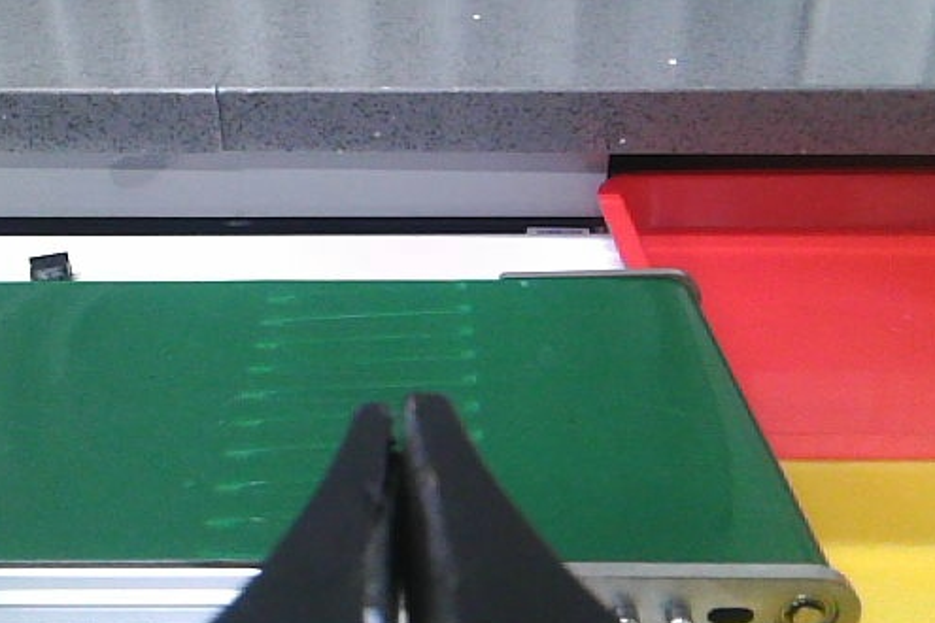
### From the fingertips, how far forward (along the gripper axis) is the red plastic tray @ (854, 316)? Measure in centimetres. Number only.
32.3

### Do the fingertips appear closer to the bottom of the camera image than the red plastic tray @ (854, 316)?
yes

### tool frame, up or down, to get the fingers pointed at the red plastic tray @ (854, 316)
down

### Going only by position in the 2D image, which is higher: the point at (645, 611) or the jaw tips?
the jaw tips

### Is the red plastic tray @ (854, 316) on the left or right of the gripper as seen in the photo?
right

